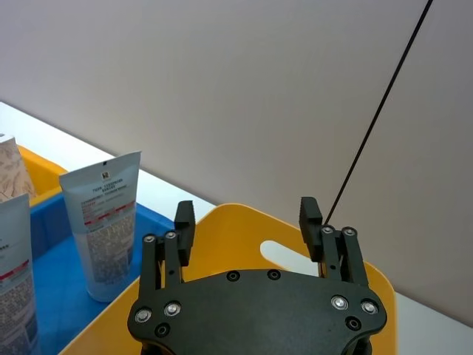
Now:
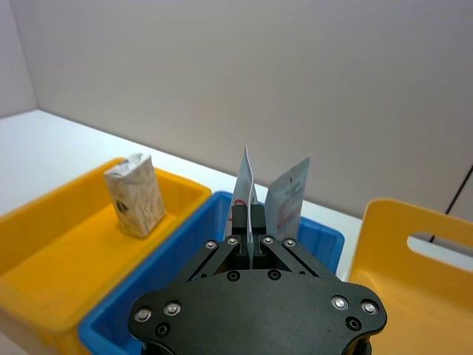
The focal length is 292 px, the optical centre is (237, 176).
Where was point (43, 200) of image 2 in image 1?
out of view
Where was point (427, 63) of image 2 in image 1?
[302, 70]
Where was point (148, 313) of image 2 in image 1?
on the gripper
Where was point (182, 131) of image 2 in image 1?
[91, 116]
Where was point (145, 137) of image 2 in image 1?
[58, 120]
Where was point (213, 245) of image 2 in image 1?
on the gripper
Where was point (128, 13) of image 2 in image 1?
out of view
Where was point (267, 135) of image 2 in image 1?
[167, 129]
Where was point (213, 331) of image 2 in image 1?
on the gripper
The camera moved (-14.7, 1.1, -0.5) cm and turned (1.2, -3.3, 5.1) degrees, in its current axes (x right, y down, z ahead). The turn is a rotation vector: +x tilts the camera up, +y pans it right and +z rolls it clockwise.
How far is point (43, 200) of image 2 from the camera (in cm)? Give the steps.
In image 1: out of view, so can't triangulate
Estimated depth ≈ 35.1 cm
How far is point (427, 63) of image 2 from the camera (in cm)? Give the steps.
In image 1: (302, 70)
Lens distortion: small
Corrected for the turn = (302, 70) rotated by (-1.2, 3.3, -5.1) degrees = (310, 69)
Disparity in x = 310 − 427 = -117 px
Pixels from centre = 310 − 237 = 73 px
Depth = (focal length × move right − pixels from centre × move ahead) / disparity = (292 × (-14.7) − 73 × (-0.5)) / (-117) = (-4292.4 − (-36.5)) / (-117) = -4255.9 / (-117) = 36.4 cm
